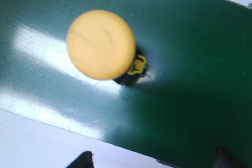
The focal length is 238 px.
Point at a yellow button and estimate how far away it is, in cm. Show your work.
Location: (100, 44)
Endpoints: (98, 10), (104, 80)
Size in pixels = √((104 - 98)² + (80 - 10)²) = 70 px
Real size ≈ 4.1 cm
Depth = focal length · real size / size in pixels = 238 · 4.1 / 70 = 13.9 cm
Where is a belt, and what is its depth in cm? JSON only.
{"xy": [203, 89], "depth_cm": 21.0}
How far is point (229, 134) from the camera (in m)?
0.213
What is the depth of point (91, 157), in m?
0.104
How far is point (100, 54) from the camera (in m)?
0.140
